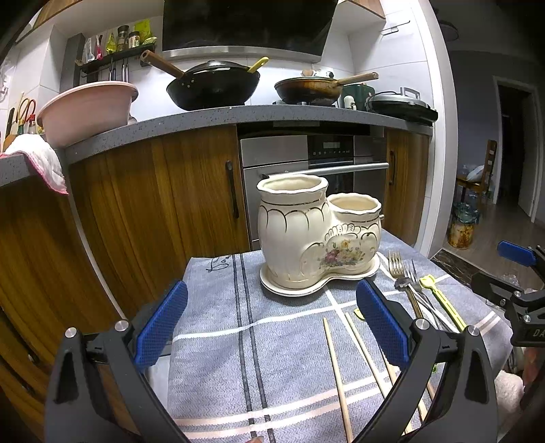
What depth would a depth sensor at the camera report for the point at (264, 388)?
1) 34 centimeters
2) 3 centimeters
3) 7 centimeters
4) 16 centimeters
Answer: 4)
What depth would a depth sensor at the camera report for the point at (167, 202)?
1) 10 centimeters
2) 5 centimeters
3) 22 centimeters
4) 48 centimeters
Answer: 4)
What depth would a depth sensor at the camera report for the point at (346, 163)?
1) 66 centimeters
2) 131 centimeters
3) 33 centimeters
Answer: 1)
What depth would a depth sensor at the camera report for the point at (219, 51)?
1) 77 centimeters
2) 41 centimeters
3) 146 centimeters
4) 275 centimeters
Answer: 1)
What depth would a depth sensor at the camera report for the point at (299, 174)?
1) 28 centimeters
2) 17 centimeters
Answer: 1)
